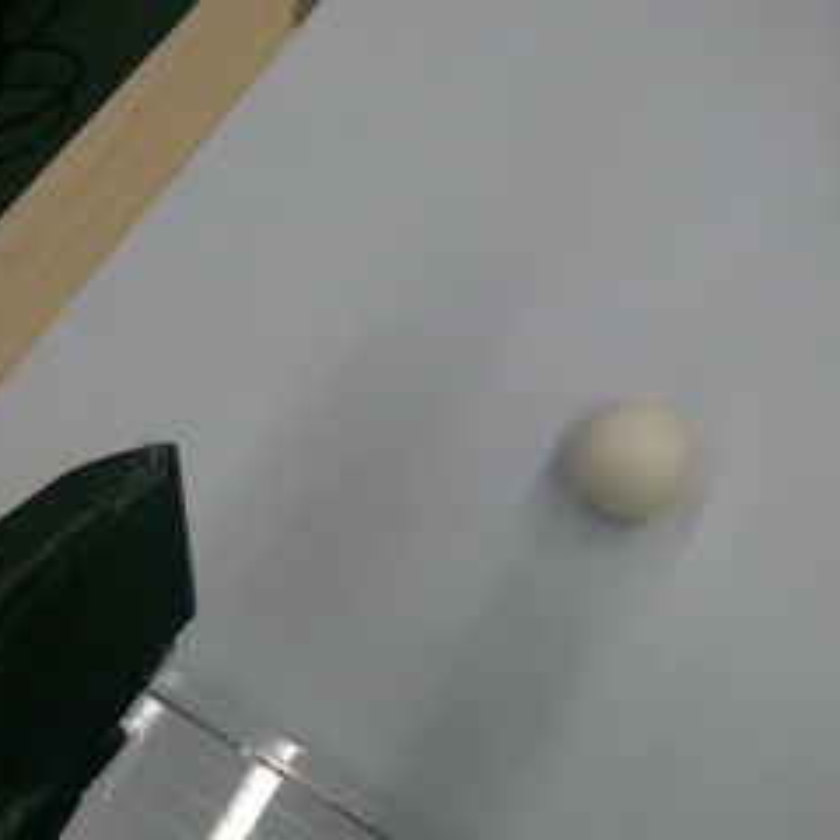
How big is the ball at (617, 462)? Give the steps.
Physical span: about 3.8 cm
Opposite edges: (572, 462), (691, 462)
Span in the image = 691 - 572 = 119 px
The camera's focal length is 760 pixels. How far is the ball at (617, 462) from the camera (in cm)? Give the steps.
Distance = focal length * physical span / span in the image = 760 * 3.8 / 119 = 24.3 cm
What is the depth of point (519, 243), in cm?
32.0
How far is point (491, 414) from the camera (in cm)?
28.8
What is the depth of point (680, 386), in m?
0.28
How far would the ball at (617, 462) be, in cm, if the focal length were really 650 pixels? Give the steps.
Distance = focal length * physical span / span in the image = 650 * 3.8 / 119 = 20.8 cm
